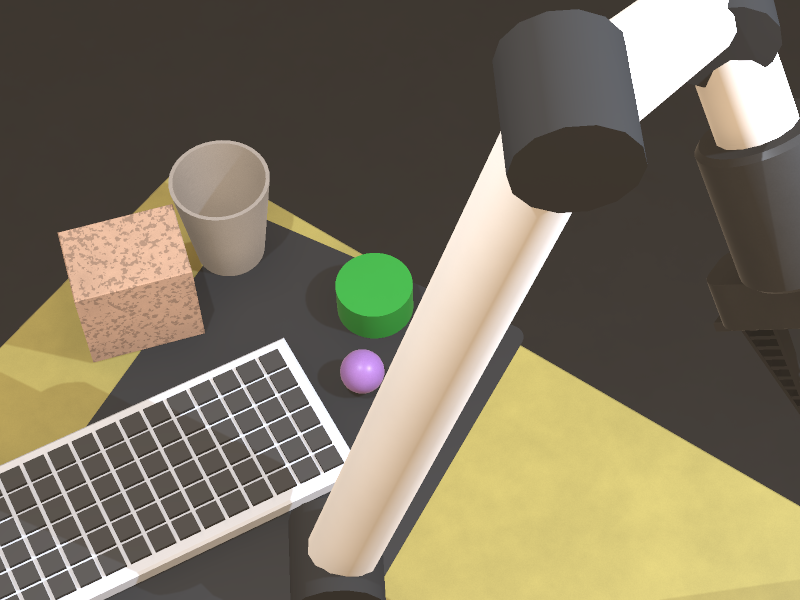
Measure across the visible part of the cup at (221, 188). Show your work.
Actual size ≈ 10.5 cm
Opposite edges: (202, 144), (256, 264)
Size in the image = √((256 − 202)² + (264 − 144)²) = 132 px
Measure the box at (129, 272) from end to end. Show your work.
Actual size ≈ 10.4 cm
Opposite edges: (116, 218), (148, 347)
Size in the image = √((148 − 116)² + (347 − 218)²) = 133 px
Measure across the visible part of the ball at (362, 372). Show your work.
Actual size ≈ 3.3 cm
Opposite edges: (362, 349), (362, 393)
Size in the image = 393 − 349 = 44 px
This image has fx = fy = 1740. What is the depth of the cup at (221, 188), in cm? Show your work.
Distance from the camera = focal length × actual size / size in the image = 1740 × 10.5 / 132 = 138.4 cm
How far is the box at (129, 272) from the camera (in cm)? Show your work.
Distance from the camera = focal length × actual size / size in the image = 1740 × 10.4 / 133 = 136.1 cm
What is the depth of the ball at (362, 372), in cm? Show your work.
Distance from the camera = focal length × actual size / size in the image = 1740 × 3.3 / 44 = 130.5 cm
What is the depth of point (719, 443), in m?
1.967
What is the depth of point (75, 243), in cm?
129.5
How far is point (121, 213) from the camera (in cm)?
216.8
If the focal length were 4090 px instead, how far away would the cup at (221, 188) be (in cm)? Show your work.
Distance from the camera = focal length × actual size / size in the image = 4090 × 10.5 / 132 = 325.3 cm
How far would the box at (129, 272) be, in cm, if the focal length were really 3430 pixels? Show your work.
Distance from the camera = focal length × actual size / size in the image = 3430 × 10.4 / 133 = 268.2 cm
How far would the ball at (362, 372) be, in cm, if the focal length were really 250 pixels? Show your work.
Distance from the camera = focal length × actual size / size in the image = 250 × 3.3 / 44 = 18.8 cm
